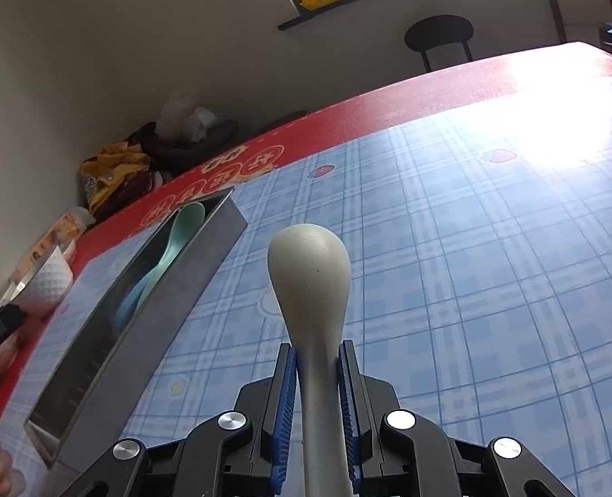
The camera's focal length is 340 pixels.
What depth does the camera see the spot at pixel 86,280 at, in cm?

Roughly 49.5 cm from the viewpoint.

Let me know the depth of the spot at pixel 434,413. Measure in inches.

I'd estimate 4.9 in.

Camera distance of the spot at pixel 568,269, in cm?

Its depth is about 14.0 cm.

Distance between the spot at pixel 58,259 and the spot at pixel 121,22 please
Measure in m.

It comes to 1.153 m.

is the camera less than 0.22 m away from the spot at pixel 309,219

no

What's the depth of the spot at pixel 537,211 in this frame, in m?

Maybe 0.179 m.

